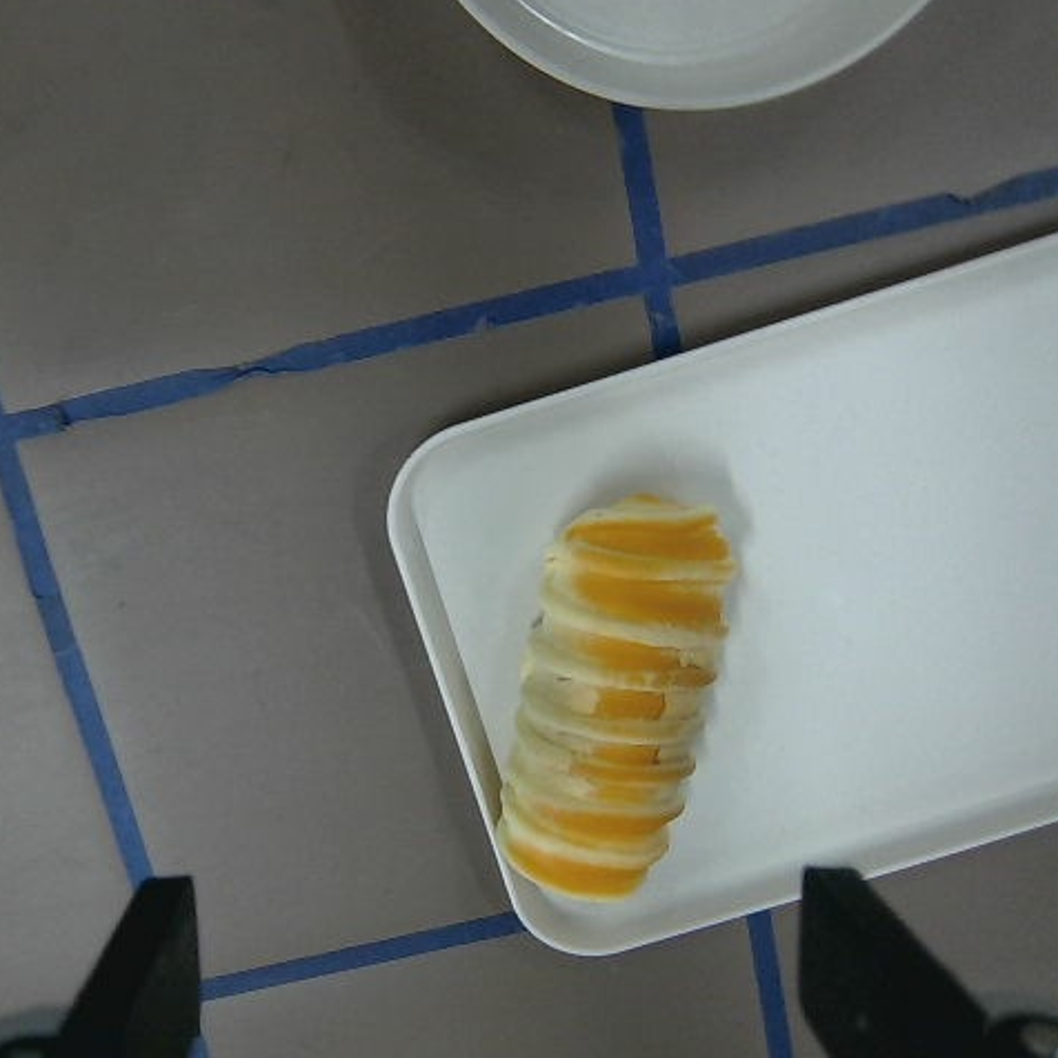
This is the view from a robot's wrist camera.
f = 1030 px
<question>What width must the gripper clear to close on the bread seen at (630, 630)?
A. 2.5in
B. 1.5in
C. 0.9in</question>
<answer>A</answer>
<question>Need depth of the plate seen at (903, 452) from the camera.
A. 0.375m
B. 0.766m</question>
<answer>A</answer>
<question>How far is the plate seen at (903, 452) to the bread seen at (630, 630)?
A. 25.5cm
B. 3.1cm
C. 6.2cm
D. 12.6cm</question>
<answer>D</answer>
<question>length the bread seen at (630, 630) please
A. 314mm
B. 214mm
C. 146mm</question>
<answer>C</answer>
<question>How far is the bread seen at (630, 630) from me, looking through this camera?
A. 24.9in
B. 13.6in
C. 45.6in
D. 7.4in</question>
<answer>B</answer>
